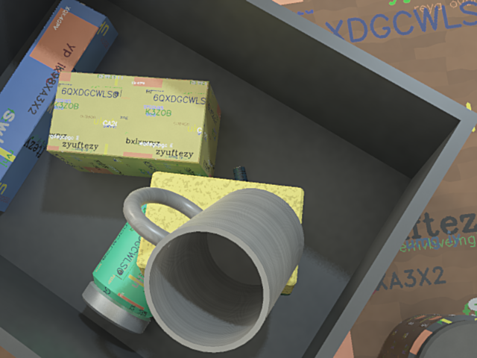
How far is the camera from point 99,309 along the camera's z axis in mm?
468

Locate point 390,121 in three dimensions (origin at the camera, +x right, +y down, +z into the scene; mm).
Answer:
(104, -40, 430)

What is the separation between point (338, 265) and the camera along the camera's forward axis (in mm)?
515

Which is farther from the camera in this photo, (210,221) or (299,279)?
(299,279)

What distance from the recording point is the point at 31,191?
55.4cm

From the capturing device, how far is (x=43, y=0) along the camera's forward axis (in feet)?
1.884

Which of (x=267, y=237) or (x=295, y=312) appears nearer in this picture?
(x=267, y=237)

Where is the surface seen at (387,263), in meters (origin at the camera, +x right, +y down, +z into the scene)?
(0.083, 0.047, 0.348)

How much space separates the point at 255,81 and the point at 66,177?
18.6 cm

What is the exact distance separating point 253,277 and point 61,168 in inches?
9.23

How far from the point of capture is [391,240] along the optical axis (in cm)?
35.0

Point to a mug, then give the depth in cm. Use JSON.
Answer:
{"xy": [214, 269], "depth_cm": 40.7}

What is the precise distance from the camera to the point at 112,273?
1.548 feet

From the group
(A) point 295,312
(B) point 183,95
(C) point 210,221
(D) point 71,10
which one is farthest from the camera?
(D) point 71,10

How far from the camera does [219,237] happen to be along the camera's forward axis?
41.0cm

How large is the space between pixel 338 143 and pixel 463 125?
18.1cm

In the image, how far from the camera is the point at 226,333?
1.099ft

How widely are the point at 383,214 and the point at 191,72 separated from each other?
0.686 feet
